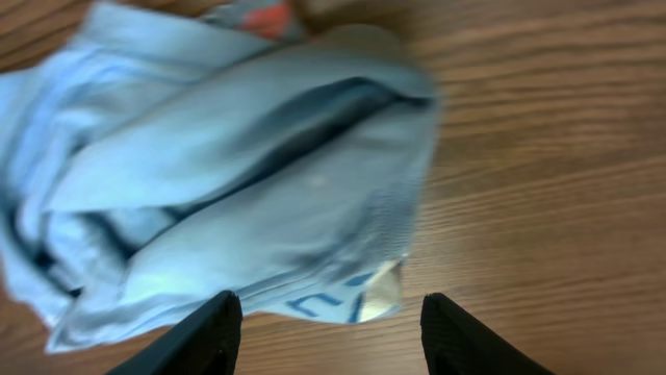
The horizontal and vertical correction to target the blue garment at (172, 114) is 69 mm to the left and 39 mm up.
Counting only the direction the gripper points, the blue garment at (172, 114) is ahead of the jaw tips by 75 mm.
